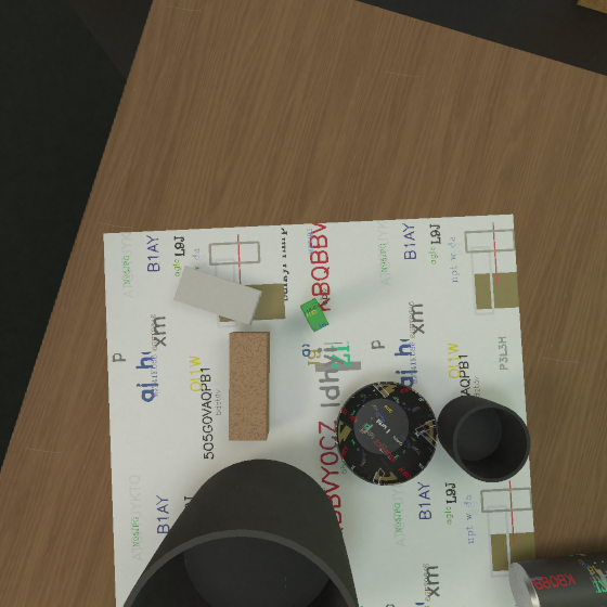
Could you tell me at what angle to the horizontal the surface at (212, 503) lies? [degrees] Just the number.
89
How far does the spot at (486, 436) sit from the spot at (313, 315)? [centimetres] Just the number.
22.9
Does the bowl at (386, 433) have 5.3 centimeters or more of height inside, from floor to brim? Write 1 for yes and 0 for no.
0
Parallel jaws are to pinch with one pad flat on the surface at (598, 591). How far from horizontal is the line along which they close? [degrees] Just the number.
64
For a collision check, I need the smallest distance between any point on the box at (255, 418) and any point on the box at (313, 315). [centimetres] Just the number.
4.1
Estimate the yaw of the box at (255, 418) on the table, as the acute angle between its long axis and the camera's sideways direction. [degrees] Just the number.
90
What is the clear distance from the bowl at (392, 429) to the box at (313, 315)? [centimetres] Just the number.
7.1
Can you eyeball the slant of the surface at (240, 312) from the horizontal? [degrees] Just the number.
0
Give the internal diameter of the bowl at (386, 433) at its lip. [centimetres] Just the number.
9.8
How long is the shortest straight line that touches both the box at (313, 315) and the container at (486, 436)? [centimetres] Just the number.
15.2
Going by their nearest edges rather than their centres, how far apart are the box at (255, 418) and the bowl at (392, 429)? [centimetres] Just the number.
6.6
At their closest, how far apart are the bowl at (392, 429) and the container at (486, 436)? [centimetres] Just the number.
0.8
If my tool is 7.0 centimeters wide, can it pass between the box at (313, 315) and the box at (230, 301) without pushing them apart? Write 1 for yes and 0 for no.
0
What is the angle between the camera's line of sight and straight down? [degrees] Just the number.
2
